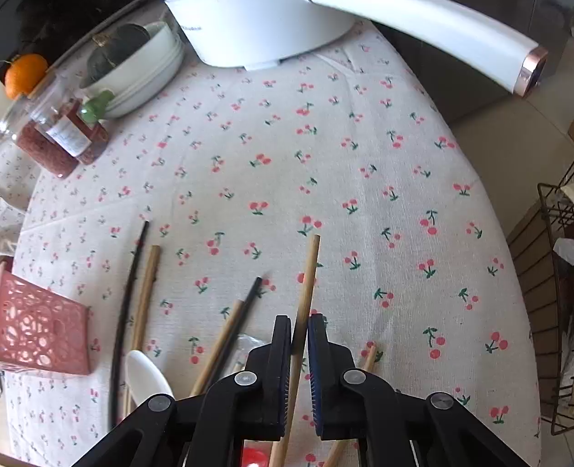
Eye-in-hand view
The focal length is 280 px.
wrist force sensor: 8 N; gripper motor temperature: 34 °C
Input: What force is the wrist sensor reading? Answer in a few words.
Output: 8 N
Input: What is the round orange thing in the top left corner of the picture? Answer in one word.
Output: Fruit
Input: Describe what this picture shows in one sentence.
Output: A black gripper reaches over a table covered with a floral or cherry-patterned cloth, where several thin sticks, a white spoon, a pink holder and some jars and bowls are laid out.
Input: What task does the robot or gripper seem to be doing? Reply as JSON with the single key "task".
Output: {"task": "picking up a chopstick from the table"}
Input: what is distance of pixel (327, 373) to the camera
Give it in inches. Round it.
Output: 3 inches.
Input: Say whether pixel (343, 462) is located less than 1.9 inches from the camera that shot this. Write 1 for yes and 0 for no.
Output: 0
